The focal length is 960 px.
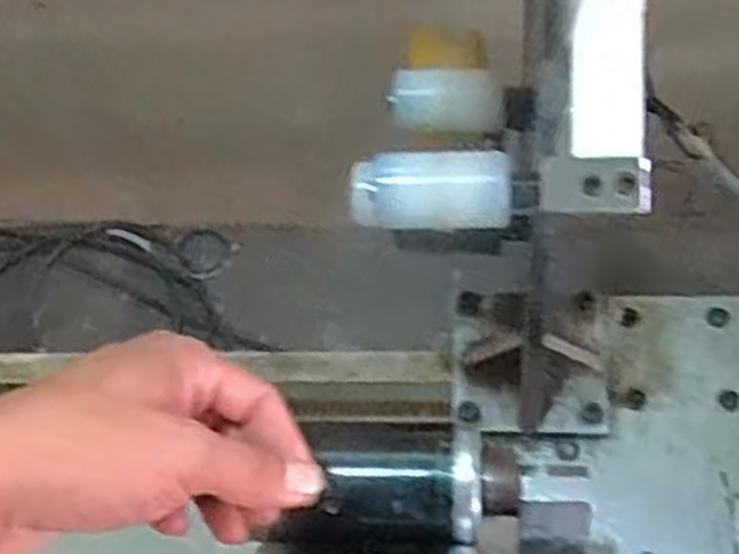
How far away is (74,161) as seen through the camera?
154.3cm

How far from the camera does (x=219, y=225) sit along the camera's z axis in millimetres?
1569

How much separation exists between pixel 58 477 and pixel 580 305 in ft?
1.364

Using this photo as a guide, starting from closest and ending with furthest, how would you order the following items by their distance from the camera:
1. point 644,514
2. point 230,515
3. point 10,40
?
1. point 230,515
2. point 644,514
3. point 10,40

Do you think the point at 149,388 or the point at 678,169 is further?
the point at 678,169

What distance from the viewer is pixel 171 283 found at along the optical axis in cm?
152.9

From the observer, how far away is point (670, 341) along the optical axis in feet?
2.064

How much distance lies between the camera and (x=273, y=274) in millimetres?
1521

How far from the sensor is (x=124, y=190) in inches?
61.18

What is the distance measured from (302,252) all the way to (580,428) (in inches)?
38.04

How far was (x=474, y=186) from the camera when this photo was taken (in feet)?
1.391

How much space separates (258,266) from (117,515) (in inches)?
47.32

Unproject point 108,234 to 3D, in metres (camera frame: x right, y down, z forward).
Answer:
(-0.419, -0.068, 1.553)

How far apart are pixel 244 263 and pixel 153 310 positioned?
16.2cm

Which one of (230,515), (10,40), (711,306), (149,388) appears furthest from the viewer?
(10,40)

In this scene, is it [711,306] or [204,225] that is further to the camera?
[204,225]

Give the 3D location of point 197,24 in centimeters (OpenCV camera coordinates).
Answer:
(-26.5, -39.0, 148.7)

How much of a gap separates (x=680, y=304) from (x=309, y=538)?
0.325 metres

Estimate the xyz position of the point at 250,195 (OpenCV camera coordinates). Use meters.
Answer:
(-0.193, -0.131, 1.558)

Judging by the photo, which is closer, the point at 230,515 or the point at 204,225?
the point at 230,515

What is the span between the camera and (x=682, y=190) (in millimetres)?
699

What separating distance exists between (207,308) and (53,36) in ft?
1.549

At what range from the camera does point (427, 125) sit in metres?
0.524
